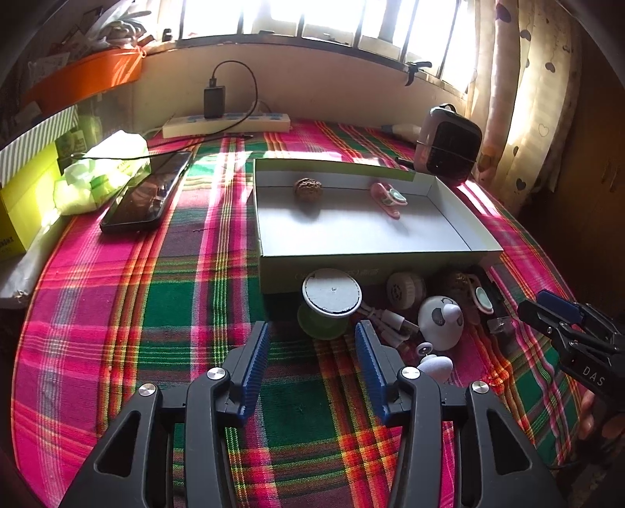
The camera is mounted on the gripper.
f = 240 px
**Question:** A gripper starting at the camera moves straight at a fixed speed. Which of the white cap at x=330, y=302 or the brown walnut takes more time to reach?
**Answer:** the brown walnut

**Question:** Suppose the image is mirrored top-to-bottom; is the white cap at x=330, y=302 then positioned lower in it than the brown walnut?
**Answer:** no

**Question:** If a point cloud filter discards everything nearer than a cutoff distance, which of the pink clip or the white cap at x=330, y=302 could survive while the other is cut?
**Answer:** the pink clip

